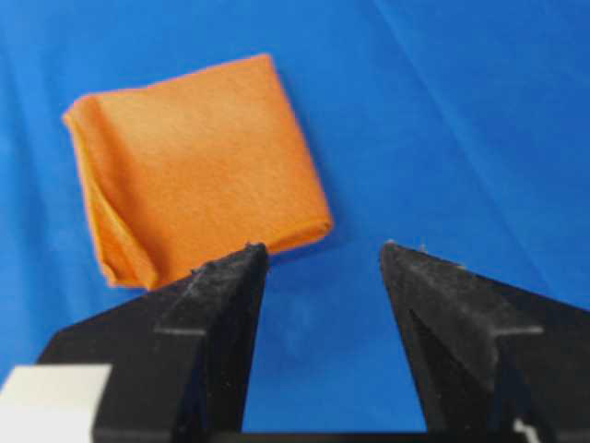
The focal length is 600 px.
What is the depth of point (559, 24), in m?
0.442
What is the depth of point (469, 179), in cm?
38.1
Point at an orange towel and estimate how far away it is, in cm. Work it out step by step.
Position in the image: (195, 165)
Opposite edges: (85, 202), (303, 138)
Apparent span = sqrt((303 - 85)**2 + (202 - 138)**2) = 227 px
Real span ~ 13.7 cm
Depth = focal length * real span / apparent span = 600 * 13.7 / 227 = 36.2 cm
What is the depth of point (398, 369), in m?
0.327
